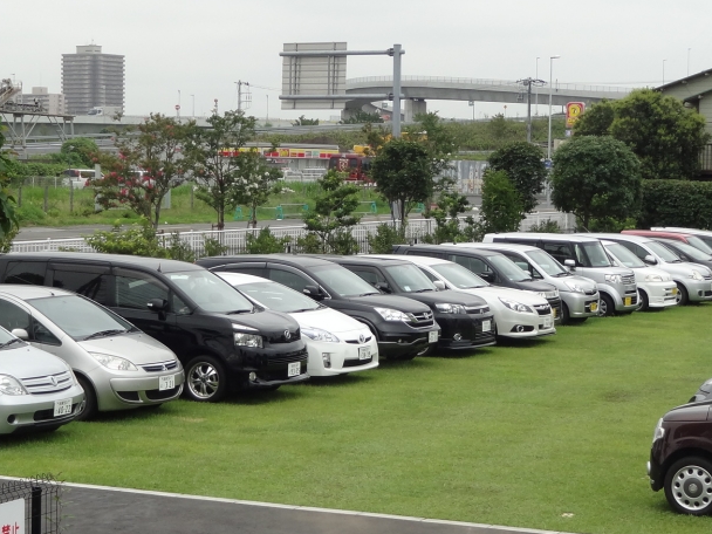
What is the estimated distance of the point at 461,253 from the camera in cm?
2377

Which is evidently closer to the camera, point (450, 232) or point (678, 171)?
point (450, 232)

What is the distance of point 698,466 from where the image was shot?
997 centimetres

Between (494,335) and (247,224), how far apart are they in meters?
23.1

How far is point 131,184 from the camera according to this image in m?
33.0

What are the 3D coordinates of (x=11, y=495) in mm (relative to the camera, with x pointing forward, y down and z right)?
(7855, 1513, -2280)

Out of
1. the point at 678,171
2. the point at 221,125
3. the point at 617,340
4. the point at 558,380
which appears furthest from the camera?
the point at 678,171

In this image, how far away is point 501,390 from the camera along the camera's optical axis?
54.0 feet

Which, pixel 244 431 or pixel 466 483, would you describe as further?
pixel 244 431

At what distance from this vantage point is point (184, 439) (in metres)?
13.0

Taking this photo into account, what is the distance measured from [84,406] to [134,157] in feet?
66.8

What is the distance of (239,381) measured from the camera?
1524 centimetres

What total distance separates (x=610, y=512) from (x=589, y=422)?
412 centimetres

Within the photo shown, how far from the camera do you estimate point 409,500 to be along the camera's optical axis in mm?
10415

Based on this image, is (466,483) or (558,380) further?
(558,380)

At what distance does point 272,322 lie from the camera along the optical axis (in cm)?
1569

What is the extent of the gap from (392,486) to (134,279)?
6457 millimetres

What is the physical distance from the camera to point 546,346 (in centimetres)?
2124

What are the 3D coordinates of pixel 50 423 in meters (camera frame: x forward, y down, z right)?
(12.49, 1.65, -3.21)

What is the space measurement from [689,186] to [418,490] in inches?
1438

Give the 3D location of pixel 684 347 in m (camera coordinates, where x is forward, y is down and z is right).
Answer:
(21.11, 1.44, 5.89)

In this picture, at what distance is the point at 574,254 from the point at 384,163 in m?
9.54

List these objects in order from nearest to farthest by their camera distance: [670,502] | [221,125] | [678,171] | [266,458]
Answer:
[670,502], [266,458], [221,125], [678,171]
